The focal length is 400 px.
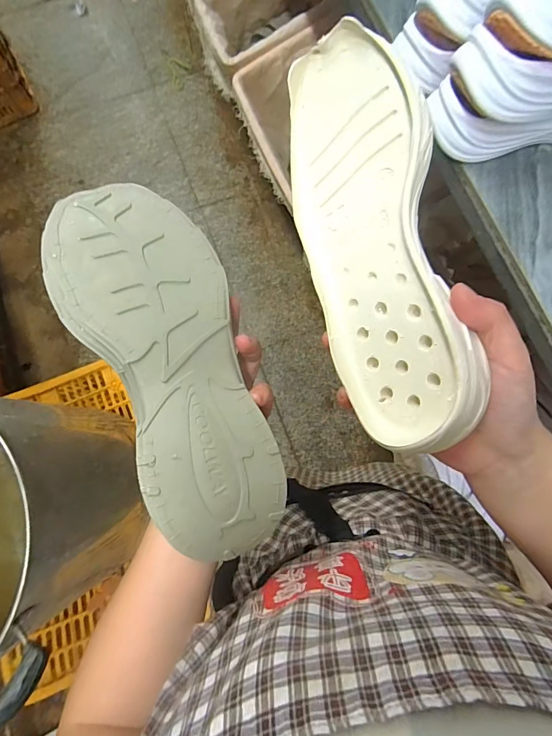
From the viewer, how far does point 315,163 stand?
0.281m

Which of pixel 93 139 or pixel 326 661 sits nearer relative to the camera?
pixel 326 661

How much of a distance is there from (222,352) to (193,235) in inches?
3.18

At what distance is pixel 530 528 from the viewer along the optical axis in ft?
0.819

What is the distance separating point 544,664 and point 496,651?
1.8 cm

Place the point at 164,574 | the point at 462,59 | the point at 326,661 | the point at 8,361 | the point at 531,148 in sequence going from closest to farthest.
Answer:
1. the point at 326,661
2. the point at 164,574
3. the point at 462,59
4. the point at 531,148
5. the point at 8,361

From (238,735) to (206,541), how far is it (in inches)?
3.59

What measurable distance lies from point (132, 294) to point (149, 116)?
1.802m

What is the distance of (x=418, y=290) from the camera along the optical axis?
0.746ft

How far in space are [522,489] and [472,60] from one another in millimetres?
400

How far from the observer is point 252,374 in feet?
1.008

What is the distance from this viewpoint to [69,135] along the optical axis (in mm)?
1658

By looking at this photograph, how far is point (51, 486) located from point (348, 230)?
1.612 ft

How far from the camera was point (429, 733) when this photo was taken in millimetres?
163

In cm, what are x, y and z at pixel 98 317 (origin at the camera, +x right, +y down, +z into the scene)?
(-10.7, -3.1, 24.0)

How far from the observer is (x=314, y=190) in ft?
0.927

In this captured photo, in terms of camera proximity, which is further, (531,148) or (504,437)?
(531,148)

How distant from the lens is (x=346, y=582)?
254 mm

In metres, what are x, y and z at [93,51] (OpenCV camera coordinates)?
(-0.799, -1.388, 1.748)

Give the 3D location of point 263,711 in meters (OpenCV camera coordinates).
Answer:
(-0.005, 0.147, 0.171)

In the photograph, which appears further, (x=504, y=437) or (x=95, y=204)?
(x=95, y=204)

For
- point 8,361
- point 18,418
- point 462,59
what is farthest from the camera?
point 8,361

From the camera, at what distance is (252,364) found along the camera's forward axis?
0.304 metres
